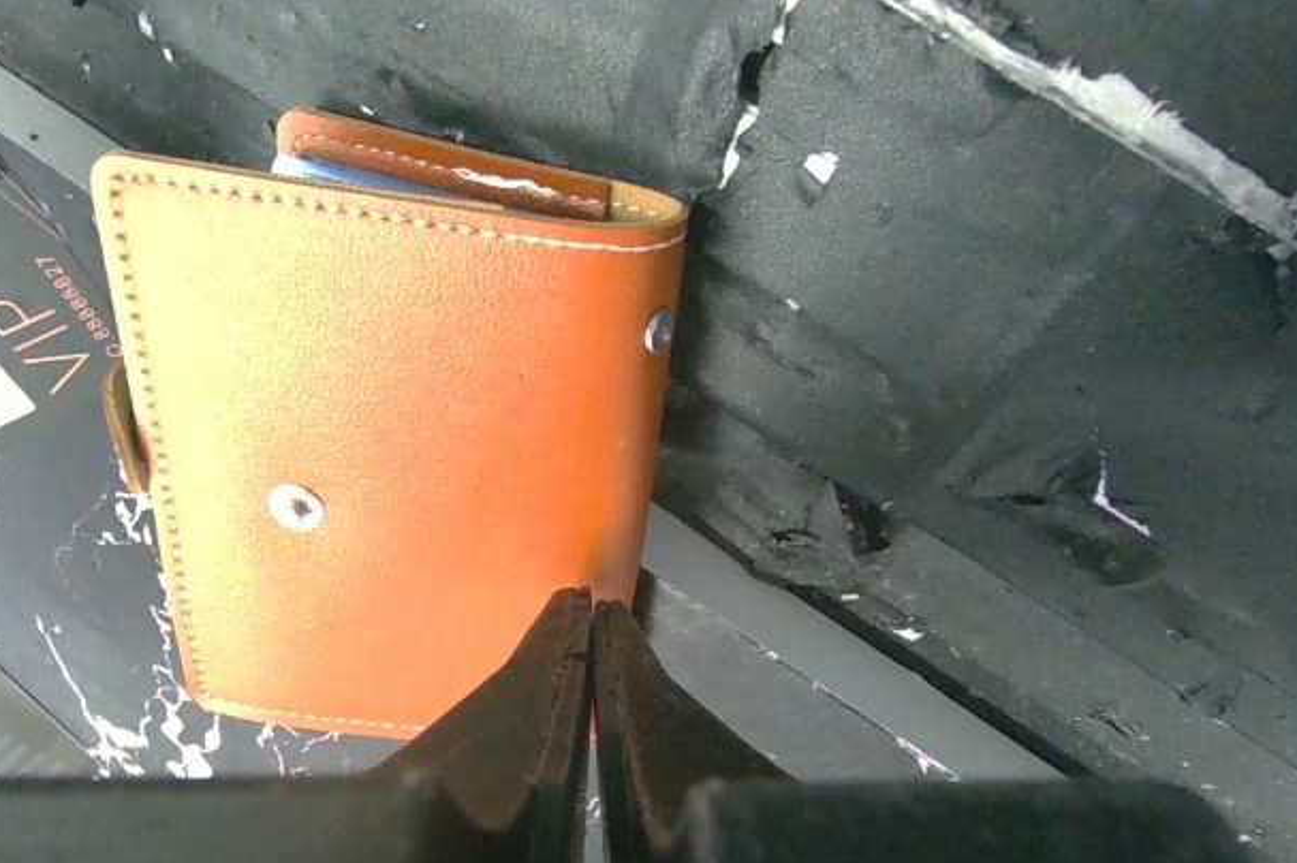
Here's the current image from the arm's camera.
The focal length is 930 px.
Question: Planning a pinch grasp: is the card holder at (383, 391) narrower than the 5 cm finger gap?
A) No B) Yes
Answer: A)

Question: Looking at this photo, what's the depth of the card holder at (383, 391)?
A) 59.2 cm B) 28.2 cm C) 124.1 cm D) 13.5 cm
Answer: D)

